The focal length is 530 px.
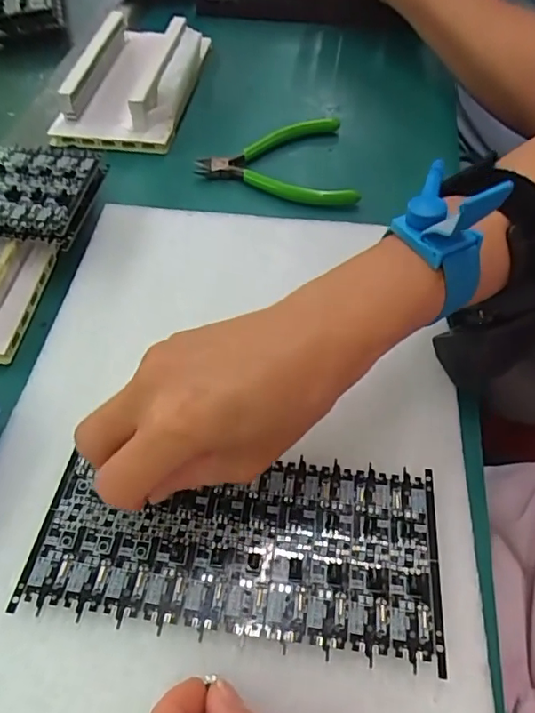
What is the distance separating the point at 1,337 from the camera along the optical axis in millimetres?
289

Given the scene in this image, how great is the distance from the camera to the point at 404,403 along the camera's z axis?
25.9 centimetres

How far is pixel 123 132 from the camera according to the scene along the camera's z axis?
402 mm

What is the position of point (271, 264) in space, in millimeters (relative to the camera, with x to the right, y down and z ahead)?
(2, -57, 329)

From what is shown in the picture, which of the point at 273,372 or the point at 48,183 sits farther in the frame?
the point at 48,183

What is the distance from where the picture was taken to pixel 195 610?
8.02 inches

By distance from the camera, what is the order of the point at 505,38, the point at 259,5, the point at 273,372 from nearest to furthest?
the point at 273,372 → the point at 505,38 → the point at 259,5

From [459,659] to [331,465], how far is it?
88mm

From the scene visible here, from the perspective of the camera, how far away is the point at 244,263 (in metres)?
0.33

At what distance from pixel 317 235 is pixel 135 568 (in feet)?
0.72

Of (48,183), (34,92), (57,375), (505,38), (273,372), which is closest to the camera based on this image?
(273,372)

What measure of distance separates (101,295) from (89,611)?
17.5 cm

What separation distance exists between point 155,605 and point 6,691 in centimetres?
5.7

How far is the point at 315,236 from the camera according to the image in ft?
1.09

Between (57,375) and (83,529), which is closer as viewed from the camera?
(83,529)

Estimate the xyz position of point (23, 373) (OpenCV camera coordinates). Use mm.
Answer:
(-132, 9, 288)

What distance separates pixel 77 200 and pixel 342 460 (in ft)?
0.72

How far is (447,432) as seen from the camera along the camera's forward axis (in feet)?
0.83

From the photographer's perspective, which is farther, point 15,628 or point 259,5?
point 259,5

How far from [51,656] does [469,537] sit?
17.1 centimetres

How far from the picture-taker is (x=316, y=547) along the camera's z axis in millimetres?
220

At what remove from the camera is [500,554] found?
378 millimetres

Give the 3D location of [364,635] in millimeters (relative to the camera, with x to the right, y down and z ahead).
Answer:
(36, 104, 198)
